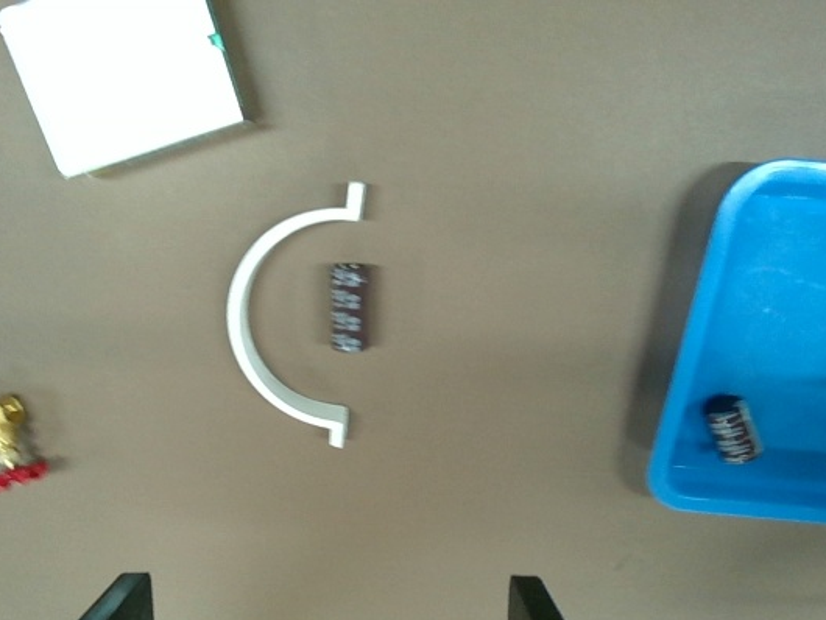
Operator: If paper is unrolled rightward across the image from beyond both, which of the curved white plastic strip or the capacitor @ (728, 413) vanishes under it first?
Robot: the curved white plastic strip
Operator: If you nudge a selection box from the capacitor to the curved white plastic strip on this image using arrow keys, do you press left or right?
Robot: left
